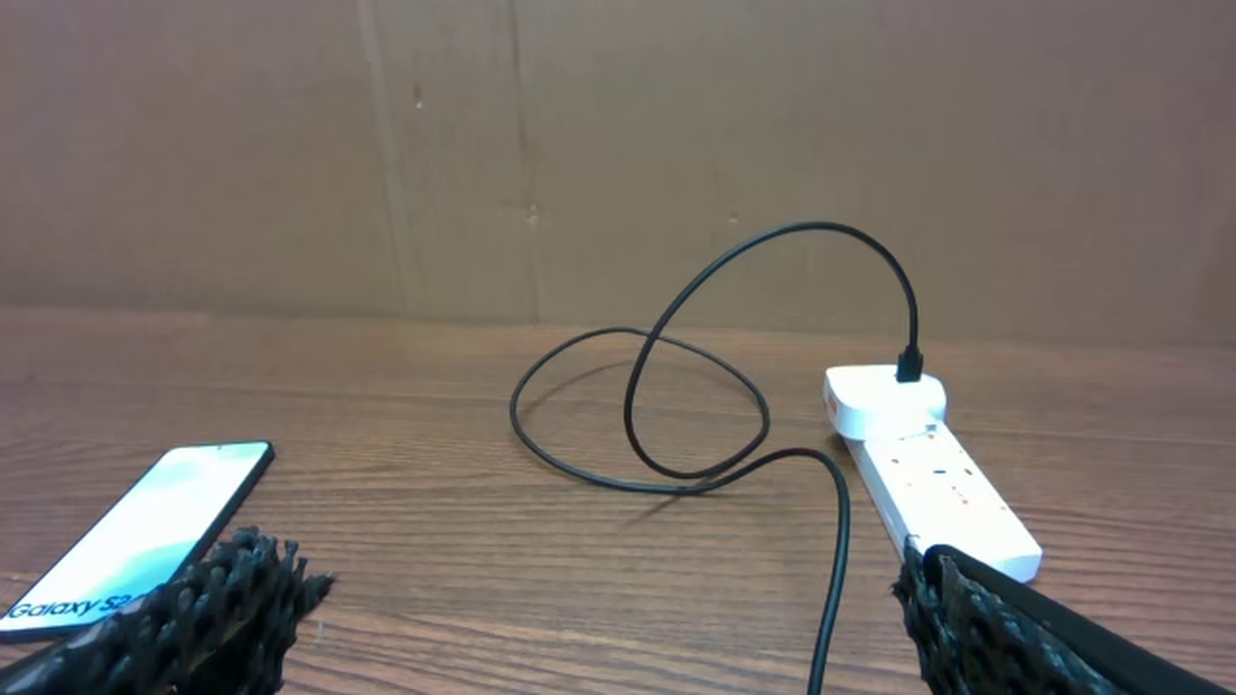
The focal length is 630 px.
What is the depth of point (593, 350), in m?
0.59
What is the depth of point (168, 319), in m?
0.70
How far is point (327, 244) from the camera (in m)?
0.66
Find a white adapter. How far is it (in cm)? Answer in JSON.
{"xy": [937, 500], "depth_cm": 34.5}
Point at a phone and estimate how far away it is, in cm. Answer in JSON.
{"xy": [157, 529], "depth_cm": 36.9}
